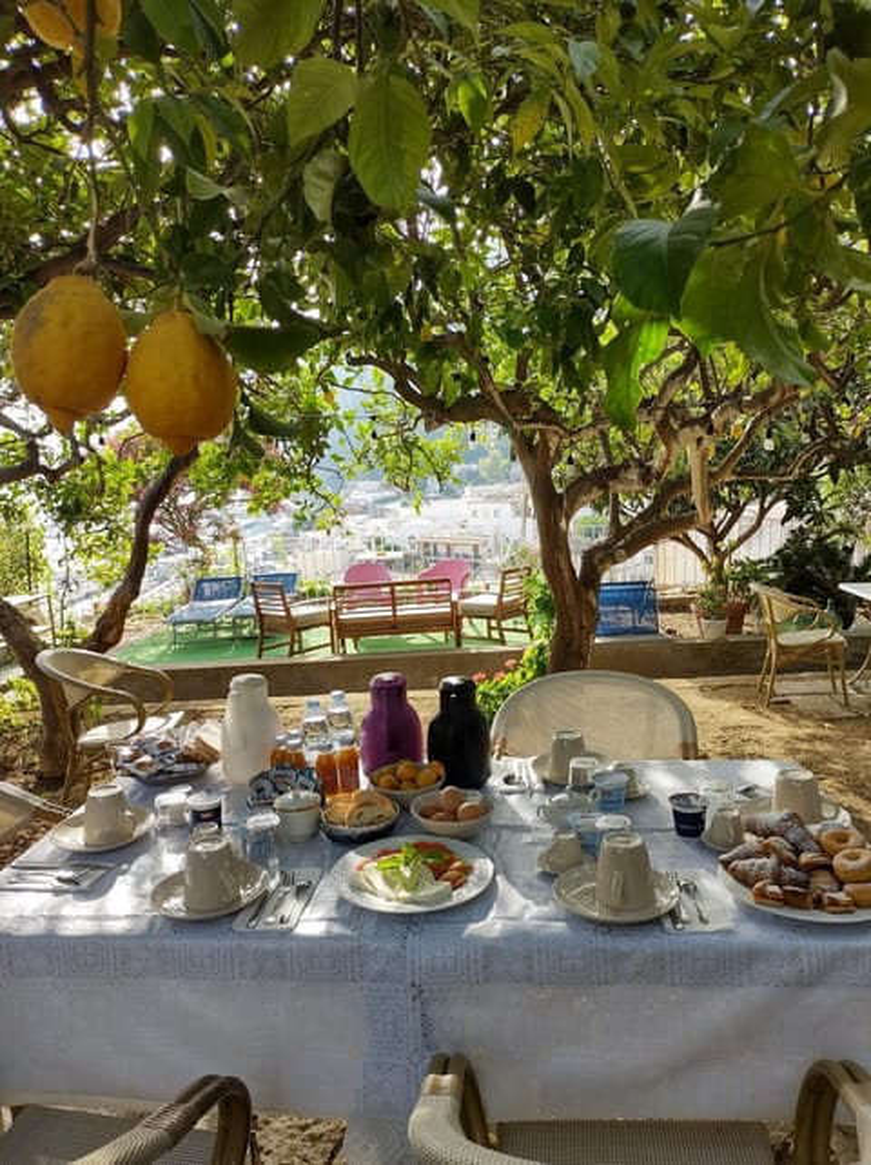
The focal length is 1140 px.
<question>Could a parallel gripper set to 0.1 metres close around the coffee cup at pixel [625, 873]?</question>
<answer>Yes.</answer>
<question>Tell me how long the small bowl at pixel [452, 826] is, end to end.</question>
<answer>0.13 metres.</answer>
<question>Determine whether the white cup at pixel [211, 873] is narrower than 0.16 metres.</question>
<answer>Yes.</answer>
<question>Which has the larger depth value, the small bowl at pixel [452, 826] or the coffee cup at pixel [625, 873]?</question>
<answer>The small bowl.</answer>
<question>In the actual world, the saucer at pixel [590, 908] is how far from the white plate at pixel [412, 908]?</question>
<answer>0.25 metres.</answer>
